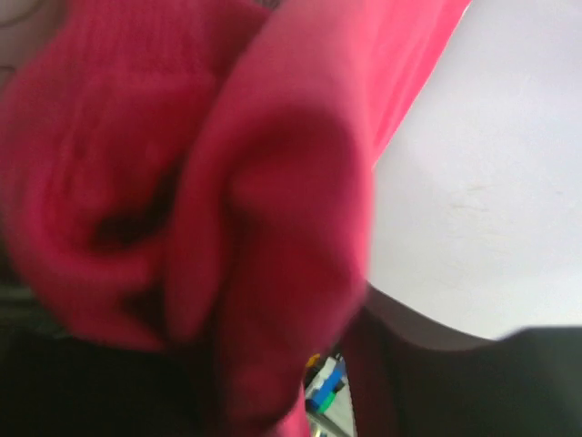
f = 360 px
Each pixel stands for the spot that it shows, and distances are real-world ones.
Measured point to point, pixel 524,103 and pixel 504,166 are 11.0 centimetres apart.
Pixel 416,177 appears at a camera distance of 71.6 centimetres.
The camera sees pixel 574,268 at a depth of 65.9 centimetres.
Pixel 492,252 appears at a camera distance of 71.0 centimetres.
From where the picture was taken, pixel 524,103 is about 59.7 centimetres away.
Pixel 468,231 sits 71.5 centimetres from the camera.
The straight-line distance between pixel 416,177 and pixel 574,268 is 33.1 centimetres.
